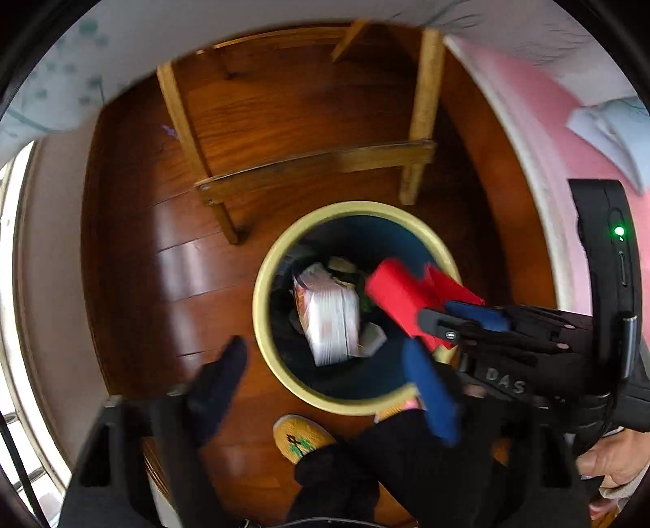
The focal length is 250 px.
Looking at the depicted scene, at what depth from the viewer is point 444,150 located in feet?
1.767

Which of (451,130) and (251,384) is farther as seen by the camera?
(451,130)

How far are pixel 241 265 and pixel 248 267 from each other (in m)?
0.017

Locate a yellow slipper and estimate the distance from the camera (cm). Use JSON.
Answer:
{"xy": [303, 439], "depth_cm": 41.6}

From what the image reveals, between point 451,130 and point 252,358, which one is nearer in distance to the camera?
point 252,358

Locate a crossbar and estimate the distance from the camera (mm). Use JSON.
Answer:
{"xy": [313, 162], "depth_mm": 356}

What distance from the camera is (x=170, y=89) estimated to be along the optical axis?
20.2cm

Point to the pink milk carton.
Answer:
[329,321]

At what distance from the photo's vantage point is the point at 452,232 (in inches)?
20.56

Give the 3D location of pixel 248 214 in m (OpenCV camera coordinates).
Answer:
(-0.156, -0.122, 0.490)

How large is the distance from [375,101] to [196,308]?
0.667 m

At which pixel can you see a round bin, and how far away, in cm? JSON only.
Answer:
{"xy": [280, 243], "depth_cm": 25.0}

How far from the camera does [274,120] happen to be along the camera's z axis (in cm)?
51.0

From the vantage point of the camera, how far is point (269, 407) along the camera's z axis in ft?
1.534

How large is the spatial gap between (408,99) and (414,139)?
0.311m

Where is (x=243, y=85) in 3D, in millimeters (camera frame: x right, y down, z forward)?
(-217, -507, 510)

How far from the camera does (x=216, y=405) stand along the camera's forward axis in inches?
3.00

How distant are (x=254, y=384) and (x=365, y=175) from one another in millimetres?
506

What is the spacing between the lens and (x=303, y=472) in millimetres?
360

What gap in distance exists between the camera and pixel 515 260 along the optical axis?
36.3 cm

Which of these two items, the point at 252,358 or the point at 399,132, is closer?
the point at 252,358

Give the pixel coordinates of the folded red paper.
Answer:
(398,292)
